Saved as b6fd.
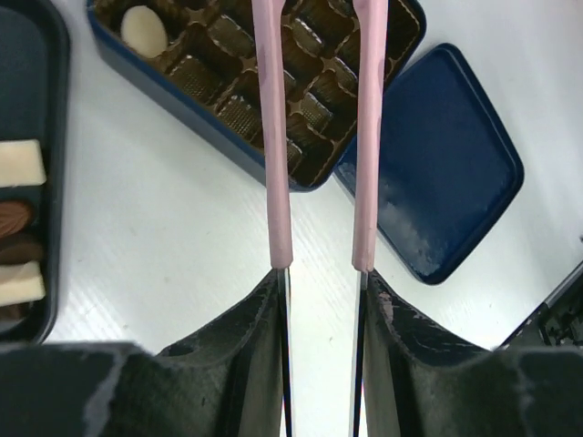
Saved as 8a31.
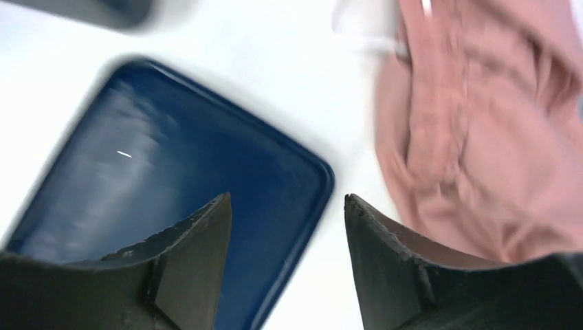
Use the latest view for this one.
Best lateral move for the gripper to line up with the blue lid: left.
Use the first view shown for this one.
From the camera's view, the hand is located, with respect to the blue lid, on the left.
